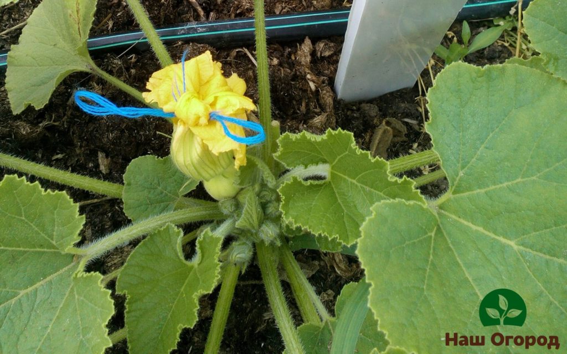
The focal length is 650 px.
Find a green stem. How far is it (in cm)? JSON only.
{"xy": [147, 229], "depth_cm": 58.2}
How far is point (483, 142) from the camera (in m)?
0.53
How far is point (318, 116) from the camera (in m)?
0.78
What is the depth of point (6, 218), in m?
0.54
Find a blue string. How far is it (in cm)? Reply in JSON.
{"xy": [158, 112], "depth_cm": 53.3}
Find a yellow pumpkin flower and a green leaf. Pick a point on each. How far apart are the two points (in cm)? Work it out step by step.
Yellow pumpkin flower: at (195, 112), depth ≈ 50.8 cm
Green leaf: at (339, 187), depth ≈ 55.4 cm
Gap across the image ≈ 13.0 cm
Depth gap = 55.4 − 50.8 = 4.6 cm
Straight-line distance = √(gap across the image² + depth gap²) = √(13.0² + 4.6²) = 13.8 cm
